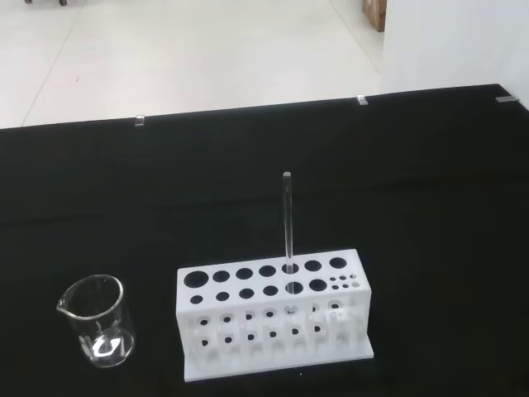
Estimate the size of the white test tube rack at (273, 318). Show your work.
Real span ~ 22.6 cm
Edge pixels: (179, 325), (369, 301)
Span in the image = sqrt((369 - 179)**2 + (325 - 301)**2) = 192 px
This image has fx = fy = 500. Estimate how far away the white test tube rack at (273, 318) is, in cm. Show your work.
Depth = focal length * real span / span in the image = 500 * 22.6 / 192 = 58.9 cm
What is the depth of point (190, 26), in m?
3.646
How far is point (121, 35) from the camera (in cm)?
354.1
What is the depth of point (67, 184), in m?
0.931
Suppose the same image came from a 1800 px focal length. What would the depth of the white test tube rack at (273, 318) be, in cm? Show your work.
Depth = focal length * real span / span in the image = 1800 * 22.6 / 192 = 211.9 cm
